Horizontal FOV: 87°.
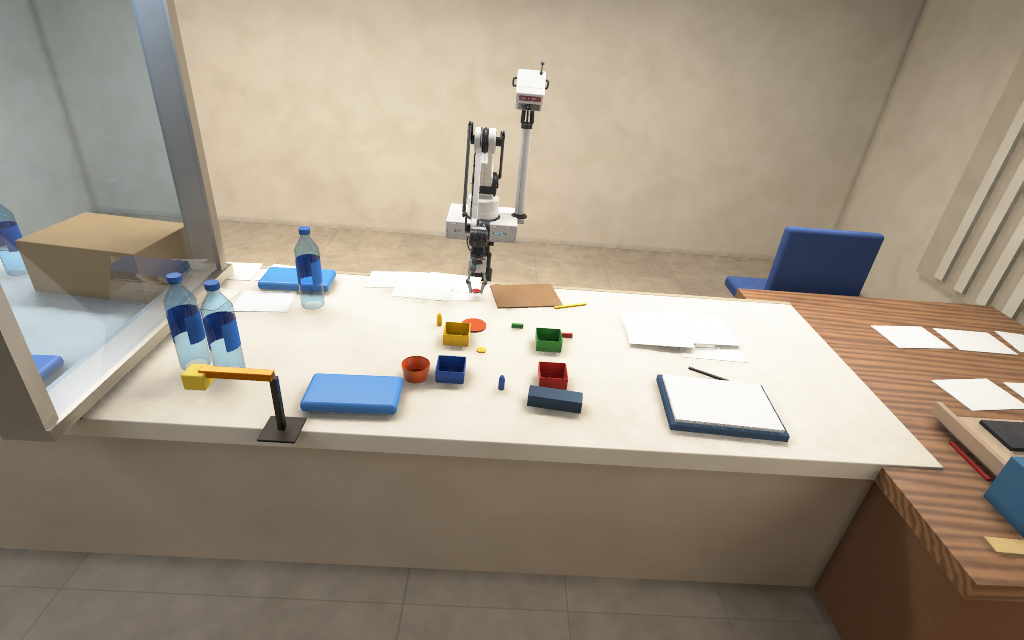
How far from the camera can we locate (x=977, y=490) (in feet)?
5.400

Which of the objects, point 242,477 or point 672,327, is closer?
point 242,477

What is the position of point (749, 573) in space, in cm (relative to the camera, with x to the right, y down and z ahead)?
(89.9, 96.0, 206.0)

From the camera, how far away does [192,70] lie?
4.375 m

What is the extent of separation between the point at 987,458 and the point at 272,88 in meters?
4.977

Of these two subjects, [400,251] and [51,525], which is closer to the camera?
[51,525]

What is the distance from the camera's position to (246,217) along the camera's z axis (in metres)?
4.988

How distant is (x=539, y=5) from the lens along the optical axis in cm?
415.3

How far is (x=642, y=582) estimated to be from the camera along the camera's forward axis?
2.117 metres

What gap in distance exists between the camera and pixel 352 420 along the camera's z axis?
1687 millimetres

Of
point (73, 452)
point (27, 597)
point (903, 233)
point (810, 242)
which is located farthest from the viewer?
point (903, 233)

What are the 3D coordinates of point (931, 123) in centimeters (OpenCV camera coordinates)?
(309.9, -145.1, 401.9)

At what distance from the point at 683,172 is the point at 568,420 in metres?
3.678

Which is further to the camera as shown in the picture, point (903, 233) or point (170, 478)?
point (903, 233)

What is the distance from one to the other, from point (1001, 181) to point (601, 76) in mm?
2759

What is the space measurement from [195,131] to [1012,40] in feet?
15.335

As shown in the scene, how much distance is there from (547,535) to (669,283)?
305.7 centimetres

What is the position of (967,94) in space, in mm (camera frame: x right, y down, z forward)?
(3116, -1543, 3723)

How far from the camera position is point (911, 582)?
163.4 cm

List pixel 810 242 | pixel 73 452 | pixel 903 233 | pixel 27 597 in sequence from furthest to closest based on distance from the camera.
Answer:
pixel 903 233, pixel 810 242, pixel 27 597, pixel 73 452

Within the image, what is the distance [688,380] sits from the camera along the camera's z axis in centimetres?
195.2

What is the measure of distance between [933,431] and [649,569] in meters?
1.103

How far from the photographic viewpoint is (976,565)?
4.615ft
